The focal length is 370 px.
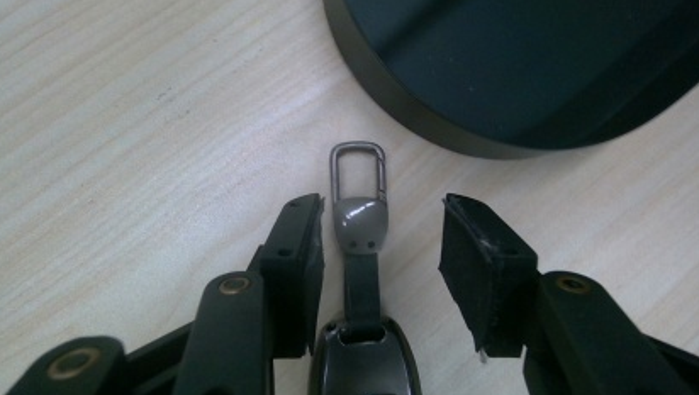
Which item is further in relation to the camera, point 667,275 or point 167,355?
point 667,275

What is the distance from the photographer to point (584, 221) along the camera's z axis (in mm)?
155

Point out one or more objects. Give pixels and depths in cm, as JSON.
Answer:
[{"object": "oval tray", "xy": [430, 124], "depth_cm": 13.0}, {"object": "car key fob", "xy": [362, 372], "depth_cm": 12.4}]

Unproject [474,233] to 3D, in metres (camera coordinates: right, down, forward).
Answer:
(0.028, 0.008, 0.081)

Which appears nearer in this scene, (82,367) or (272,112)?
(82,367)

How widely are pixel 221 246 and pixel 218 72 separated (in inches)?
2.61

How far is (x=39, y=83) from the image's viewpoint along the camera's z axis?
13.2 centimetres

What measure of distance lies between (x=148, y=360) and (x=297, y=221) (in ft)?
0.132

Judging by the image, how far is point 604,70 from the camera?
157 millimetres

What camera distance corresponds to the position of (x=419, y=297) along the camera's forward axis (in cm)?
14.6

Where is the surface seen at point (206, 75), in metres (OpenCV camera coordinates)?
(-0.054, -0.046, 0.139)

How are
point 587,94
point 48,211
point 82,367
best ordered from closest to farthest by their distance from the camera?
point 82,367 < point 48,211 < point 587,94

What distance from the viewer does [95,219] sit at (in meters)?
0.133

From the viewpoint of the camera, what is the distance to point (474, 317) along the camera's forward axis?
0.081 m

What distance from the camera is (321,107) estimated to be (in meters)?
0.144

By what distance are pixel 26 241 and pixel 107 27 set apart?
3.27 inches

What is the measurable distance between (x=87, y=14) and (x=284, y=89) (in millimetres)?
76

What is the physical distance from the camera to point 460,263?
3.45 inches
